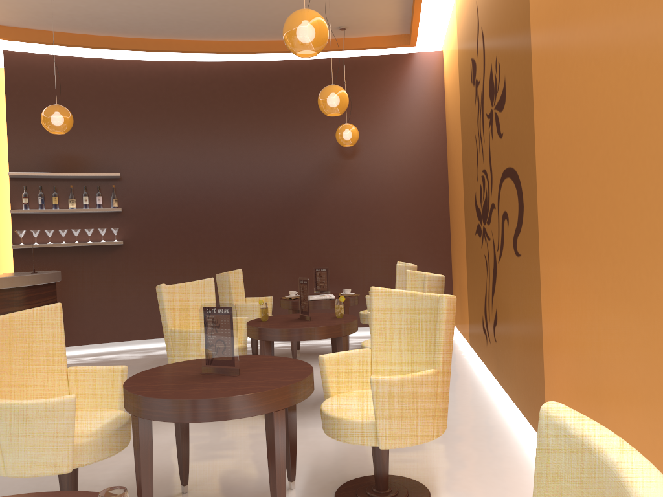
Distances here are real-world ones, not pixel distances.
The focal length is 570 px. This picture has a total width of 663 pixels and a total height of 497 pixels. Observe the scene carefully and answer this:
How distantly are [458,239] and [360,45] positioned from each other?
2.94m

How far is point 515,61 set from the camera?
139 inches

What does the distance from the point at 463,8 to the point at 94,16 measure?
4157 mm

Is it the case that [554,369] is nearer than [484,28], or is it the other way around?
[554,369]

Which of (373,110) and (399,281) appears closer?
(399,281)

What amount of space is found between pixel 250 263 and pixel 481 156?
3.88m

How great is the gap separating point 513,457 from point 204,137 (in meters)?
5.91

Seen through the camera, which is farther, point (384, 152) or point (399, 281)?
point (384, 152)

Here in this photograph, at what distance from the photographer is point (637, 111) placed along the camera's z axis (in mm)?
1859

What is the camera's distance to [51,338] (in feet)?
9.83

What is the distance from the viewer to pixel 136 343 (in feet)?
25.2

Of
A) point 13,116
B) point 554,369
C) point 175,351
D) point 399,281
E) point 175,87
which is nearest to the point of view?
point 554,369

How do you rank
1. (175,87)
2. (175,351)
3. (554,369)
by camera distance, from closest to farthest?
(554,369), (175,351), (175,87)

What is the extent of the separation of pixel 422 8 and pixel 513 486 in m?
5.31

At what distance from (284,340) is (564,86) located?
247cm

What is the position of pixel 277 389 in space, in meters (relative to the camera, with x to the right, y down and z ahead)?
(-0.22, 0.59, 2.39)

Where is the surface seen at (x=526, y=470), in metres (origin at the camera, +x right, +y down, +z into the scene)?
(1.05, 1.20, 3.10)

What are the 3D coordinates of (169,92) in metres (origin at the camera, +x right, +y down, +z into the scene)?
(-2.17, -2.08, 7.68)

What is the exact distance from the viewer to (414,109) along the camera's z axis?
7.77m

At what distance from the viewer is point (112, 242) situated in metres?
7.25

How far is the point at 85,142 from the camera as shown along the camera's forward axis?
24.2 ft

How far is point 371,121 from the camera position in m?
7.82

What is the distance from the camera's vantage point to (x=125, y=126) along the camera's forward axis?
754cm
